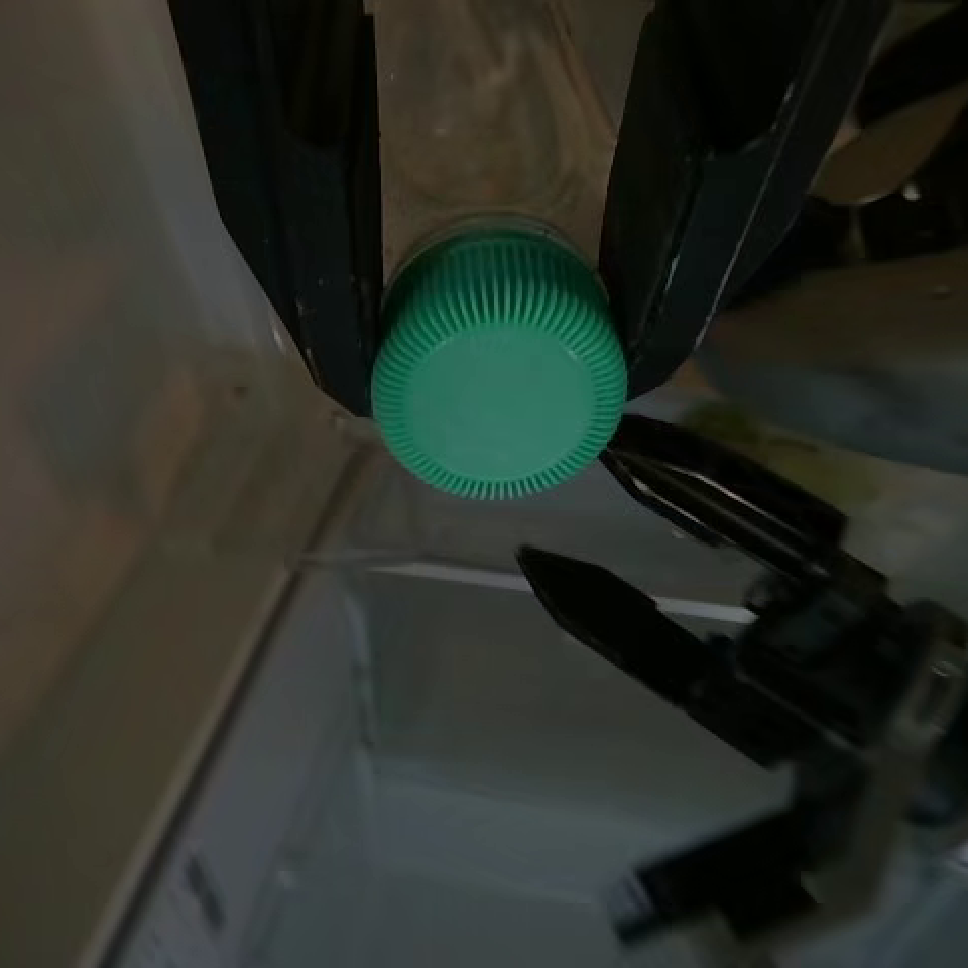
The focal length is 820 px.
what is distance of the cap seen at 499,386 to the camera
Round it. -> Its depth is about 9 centimeters.
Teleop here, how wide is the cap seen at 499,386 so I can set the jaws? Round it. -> About 3 centimeters, judging by the image.
